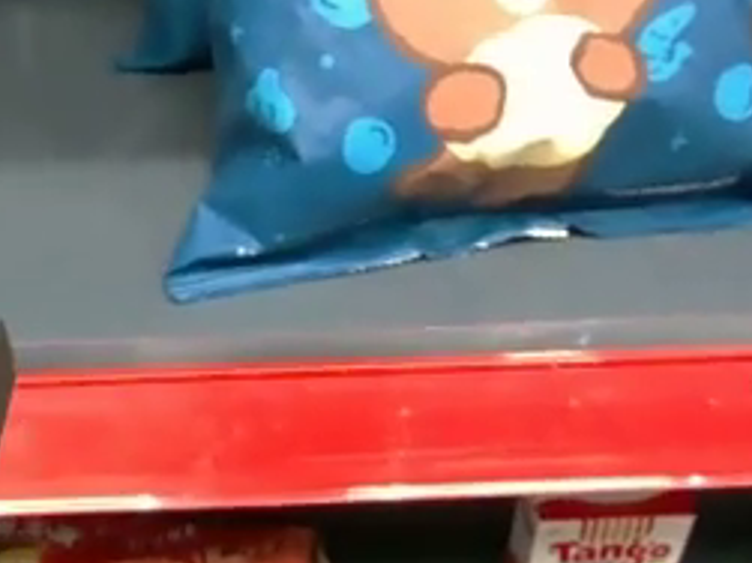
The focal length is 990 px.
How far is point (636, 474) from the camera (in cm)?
28.2
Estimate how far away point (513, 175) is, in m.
0.304
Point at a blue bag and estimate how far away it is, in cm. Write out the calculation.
Position in the image: (492, 82)
Edge pixels: (217, 73), (749, 6)
Span in the image = sqrt((749 - 217)**2 + (73 - 6)**2) = 536 px
Real span ~ 16.0 cm
Depth = focal length * real span / span in the image = 990 * 16.0 / 536 = 29.6 cm
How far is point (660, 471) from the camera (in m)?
0.282
